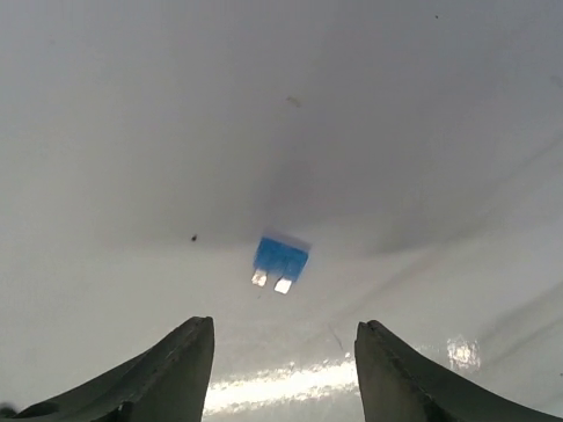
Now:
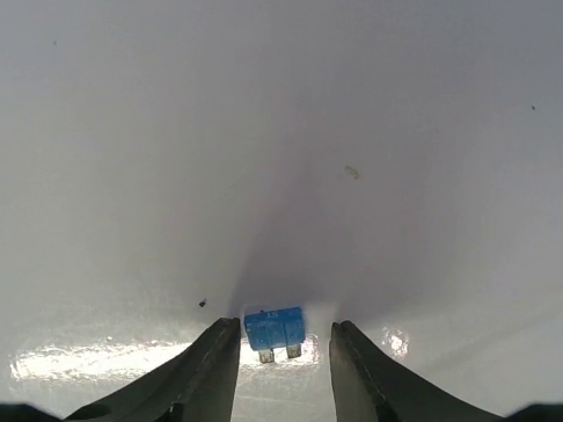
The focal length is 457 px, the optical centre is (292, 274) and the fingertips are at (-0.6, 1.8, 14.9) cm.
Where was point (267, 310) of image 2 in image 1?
[271, 241]
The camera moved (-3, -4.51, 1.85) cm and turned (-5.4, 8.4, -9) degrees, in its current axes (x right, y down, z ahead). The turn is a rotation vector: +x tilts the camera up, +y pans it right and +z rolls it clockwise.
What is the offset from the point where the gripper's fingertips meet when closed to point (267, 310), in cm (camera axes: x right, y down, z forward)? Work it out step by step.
In image 1: (271, 241)
Lens distortion: small
With the camera's turn undone = (271, 241) rotated by (5.4, -8.4, 9) degrees = (212, 188)
Shift in y = 188 - 310 = -122 px
Pixels from centre = 188 - 274 = -86 px
Depth = (focal length × move down - pixels from centre × move ahead) / shift = (457 × (-4.51) - (-86) × 1.85) / (-122) = (-2061.07 - (-159.1)) / (-122) = -1901.97 / (-122) = 15.6 cm
Right of the camera = (x - centre x) × depth / focal length = (267 - 292) × 15.6 / 457 = -0.9 cm
Down from the camera = (y - centre y) × depth / focal length = (310 - 274) × 15.6 / 457 = 1.2 cm
From the fingertips = (right, down, depth) - fingertips = (-0.9, 1.2, 15.6) - (-0.6, 1.8, 14.9) = (-0.3, -0.6, 0.7) cm
If I closed now, would that point be between the fingertips? maybe
